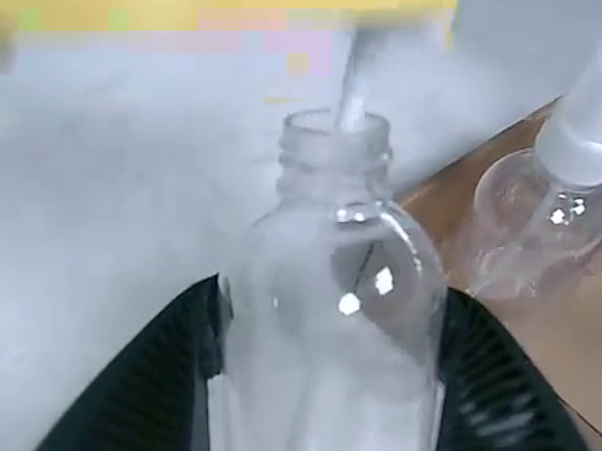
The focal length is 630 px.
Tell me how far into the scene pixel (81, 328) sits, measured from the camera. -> Looking through the camera, pixel (81, 328) is about 0.254 metres away.
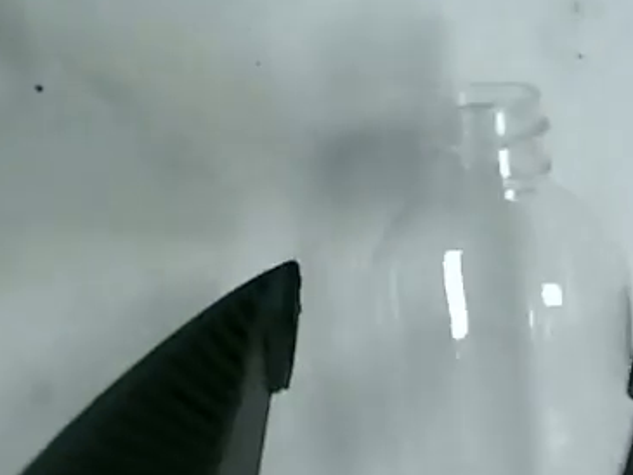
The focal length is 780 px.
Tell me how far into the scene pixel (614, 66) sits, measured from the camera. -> Looking through the camera, pixel (614, 66) is about 0.148 metres away.
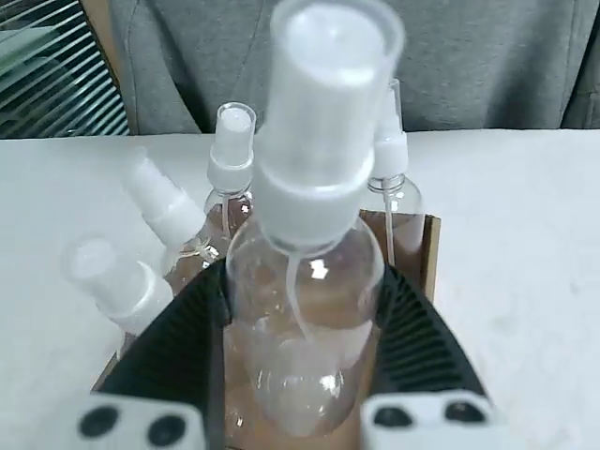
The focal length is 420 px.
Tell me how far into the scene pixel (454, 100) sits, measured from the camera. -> Looking through the camera, pixel (454, 100) is about 0.389 metres away.
